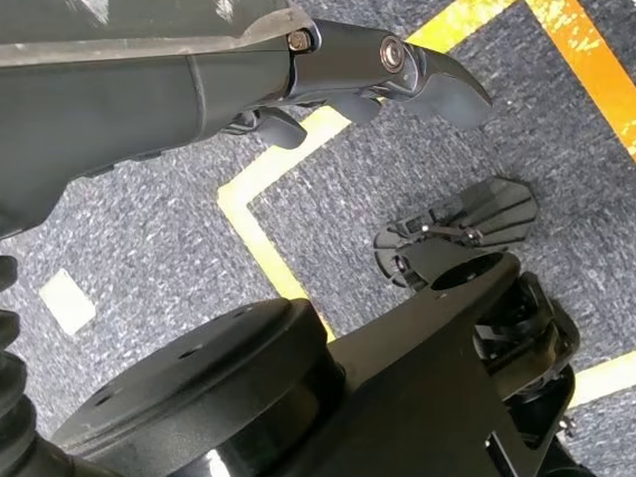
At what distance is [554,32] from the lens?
56.2 centimetres

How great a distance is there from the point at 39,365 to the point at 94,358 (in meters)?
0.16

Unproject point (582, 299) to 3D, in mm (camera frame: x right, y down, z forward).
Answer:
(373, 87, 650)

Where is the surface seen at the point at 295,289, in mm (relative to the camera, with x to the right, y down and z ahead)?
(-35, 86, 819)

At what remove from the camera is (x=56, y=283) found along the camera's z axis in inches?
38.45

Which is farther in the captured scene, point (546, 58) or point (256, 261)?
point (256, 261)

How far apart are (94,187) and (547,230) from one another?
0.75m

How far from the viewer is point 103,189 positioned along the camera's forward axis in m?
0.88

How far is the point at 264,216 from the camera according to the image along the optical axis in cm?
79.4

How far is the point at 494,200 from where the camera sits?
64.3 cm

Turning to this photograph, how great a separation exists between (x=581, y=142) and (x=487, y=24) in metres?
0.19

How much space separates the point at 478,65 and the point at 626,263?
0.33 m

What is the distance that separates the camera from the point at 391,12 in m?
0.63

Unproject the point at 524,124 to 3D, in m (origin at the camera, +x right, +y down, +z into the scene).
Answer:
(0.270, -0.149, 0.609)

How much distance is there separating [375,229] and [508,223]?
19.5cm

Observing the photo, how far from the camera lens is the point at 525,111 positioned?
23.76 inches

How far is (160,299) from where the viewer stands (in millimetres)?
909

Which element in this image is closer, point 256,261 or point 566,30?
point 566,30

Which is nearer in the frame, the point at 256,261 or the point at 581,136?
the point at 581,136

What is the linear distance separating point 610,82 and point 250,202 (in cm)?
53.5

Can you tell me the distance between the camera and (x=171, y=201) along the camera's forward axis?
2.739 feet
